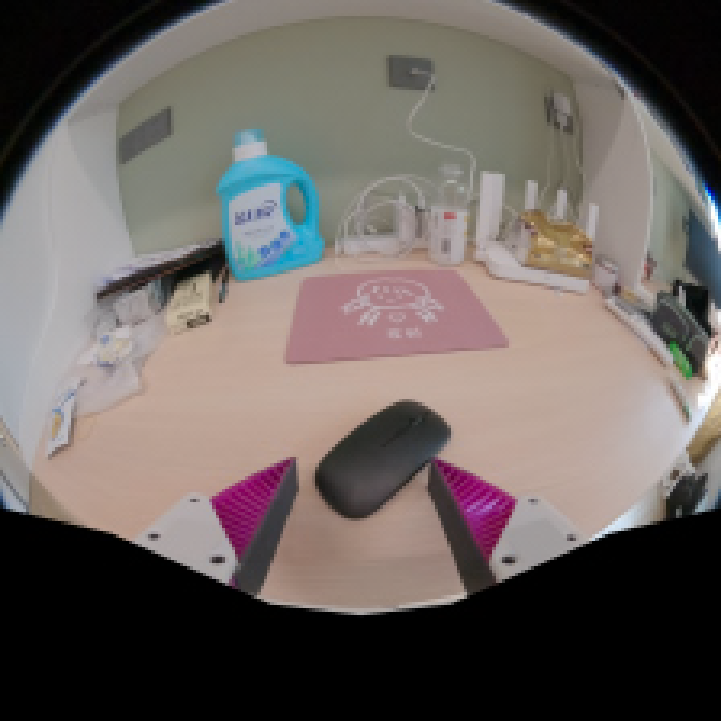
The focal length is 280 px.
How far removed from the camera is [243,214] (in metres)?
0.39

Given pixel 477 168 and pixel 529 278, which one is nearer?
pixel 529 278

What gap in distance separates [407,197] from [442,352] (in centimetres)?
37.4

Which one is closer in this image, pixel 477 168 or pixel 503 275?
pixel 503 275

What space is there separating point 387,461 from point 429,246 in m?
0.41

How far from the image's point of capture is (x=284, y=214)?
0.41 meters

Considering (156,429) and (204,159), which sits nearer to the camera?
(156,429)

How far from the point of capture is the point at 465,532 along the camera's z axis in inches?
3.33

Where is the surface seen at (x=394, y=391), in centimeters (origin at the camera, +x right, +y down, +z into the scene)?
(3.1, 2.9, 26.2)

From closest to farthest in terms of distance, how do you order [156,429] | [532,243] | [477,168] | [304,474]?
1. [304,474]
2. [156,429]
3. [532,243]
4. [477,168]

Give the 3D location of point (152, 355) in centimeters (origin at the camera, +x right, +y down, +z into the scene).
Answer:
(-30.0, -0.6, 32.4)

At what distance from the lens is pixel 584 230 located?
0.47m

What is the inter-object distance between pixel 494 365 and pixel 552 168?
1.895 feet

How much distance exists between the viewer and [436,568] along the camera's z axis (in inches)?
5.55

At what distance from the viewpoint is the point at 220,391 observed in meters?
0.27

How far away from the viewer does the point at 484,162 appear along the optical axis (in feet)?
1.46

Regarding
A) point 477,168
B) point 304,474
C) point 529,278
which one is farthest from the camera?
point 477,168

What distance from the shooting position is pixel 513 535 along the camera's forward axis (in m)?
0.07

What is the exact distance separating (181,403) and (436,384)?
0.876ft

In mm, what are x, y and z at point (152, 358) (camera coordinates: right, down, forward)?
(-294, -1, 317)

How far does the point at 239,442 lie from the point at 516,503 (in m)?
0.22

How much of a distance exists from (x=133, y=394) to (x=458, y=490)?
1.182ft

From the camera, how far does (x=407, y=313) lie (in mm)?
355
